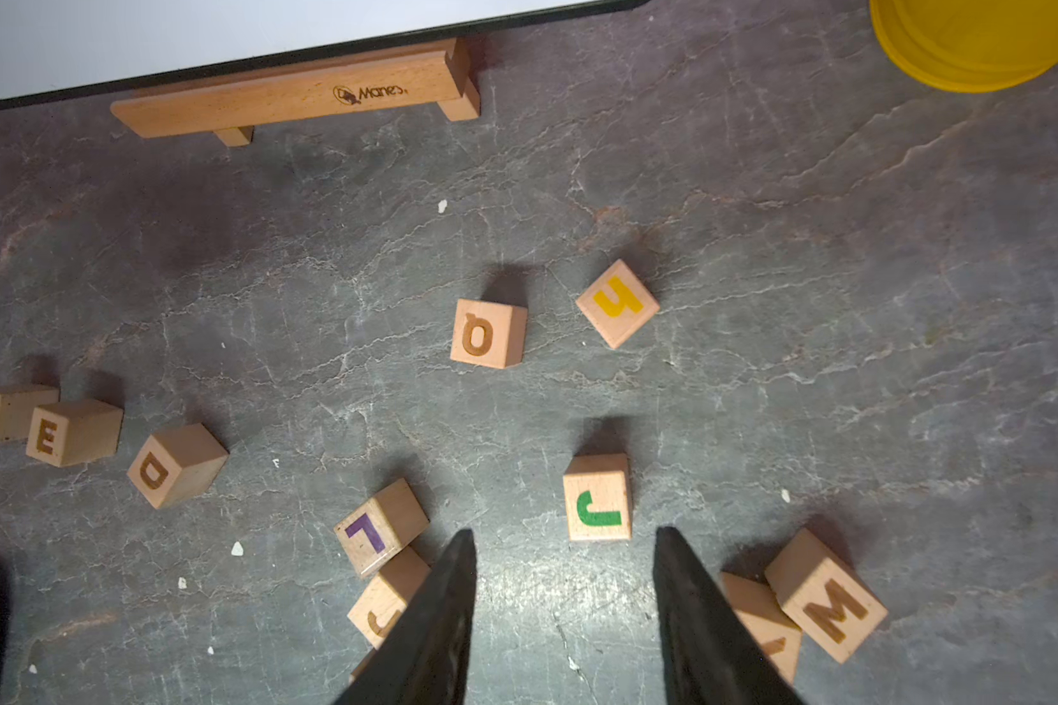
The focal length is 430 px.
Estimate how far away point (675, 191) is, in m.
0.227
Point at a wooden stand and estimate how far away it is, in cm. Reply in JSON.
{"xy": [421, 74], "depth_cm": 19.4}
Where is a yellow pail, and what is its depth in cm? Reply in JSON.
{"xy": [983, 10], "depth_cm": 16.4}
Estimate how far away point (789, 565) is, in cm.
20.0
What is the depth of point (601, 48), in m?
0.237
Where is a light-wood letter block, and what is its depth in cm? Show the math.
Position in the image: (821, 591)
Endpoints: (797, 623), (849, 567)
Size in the image = √((849 − 797)² + (623 − 567)²) = 76 px
Real size ≈ 3.1 cm
Distance from the camera = focal length × real size / size in the image = 430 × 3.1 / 76 = 17.5 cm
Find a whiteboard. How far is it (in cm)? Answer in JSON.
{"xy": [90, 15], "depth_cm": 20.3}
